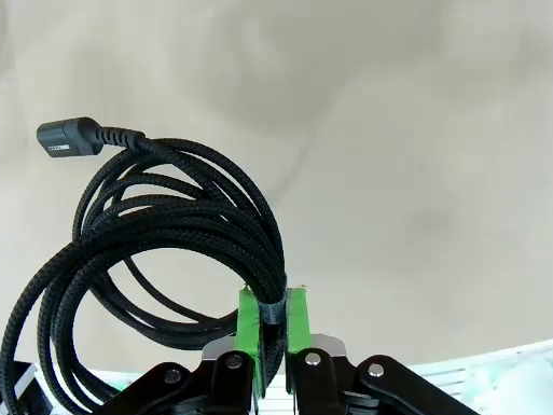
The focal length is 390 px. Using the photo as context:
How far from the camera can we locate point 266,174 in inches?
12.79

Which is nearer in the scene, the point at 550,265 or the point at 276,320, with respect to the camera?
the point at 276,320

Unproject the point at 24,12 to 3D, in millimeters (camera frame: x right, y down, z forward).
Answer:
(-245, -191, 290)

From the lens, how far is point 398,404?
0.089 metres

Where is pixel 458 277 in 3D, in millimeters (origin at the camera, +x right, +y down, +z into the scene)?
(173, 66, 340)

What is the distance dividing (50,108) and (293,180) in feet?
0.791

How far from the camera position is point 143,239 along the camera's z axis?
0.126 m

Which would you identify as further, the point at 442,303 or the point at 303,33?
the point at 442,303

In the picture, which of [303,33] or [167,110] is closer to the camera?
[303,33]

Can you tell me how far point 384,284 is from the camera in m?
0.349

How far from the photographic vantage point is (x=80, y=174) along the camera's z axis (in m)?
0.341

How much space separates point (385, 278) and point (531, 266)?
0.156m

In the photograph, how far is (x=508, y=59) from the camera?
27.0 cm

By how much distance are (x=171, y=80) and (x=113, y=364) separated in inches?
13.36

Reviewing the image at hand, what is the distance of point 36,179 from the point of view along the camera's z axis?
34.8 cm

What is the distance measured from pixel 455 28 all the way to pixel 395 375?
0.277 m

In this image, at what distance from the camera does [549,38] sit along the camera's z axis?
0.843ft
